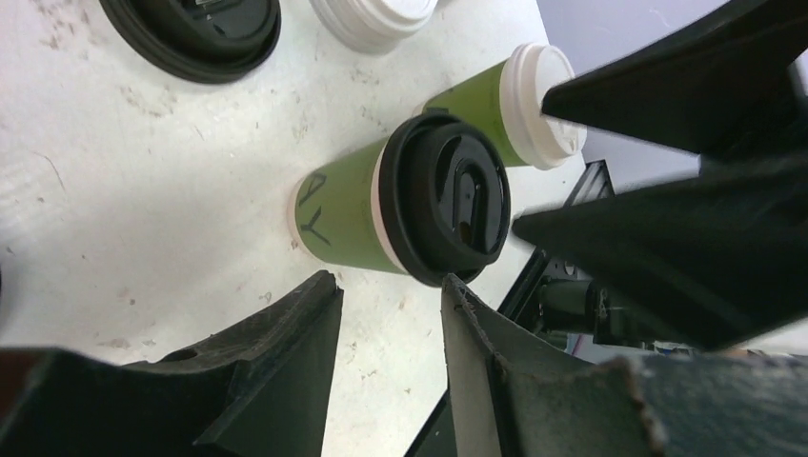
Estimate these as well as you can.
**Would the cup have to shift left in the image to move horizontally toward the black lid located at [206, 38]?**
Yes

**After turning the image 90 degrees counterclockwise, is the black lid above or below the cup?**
Below

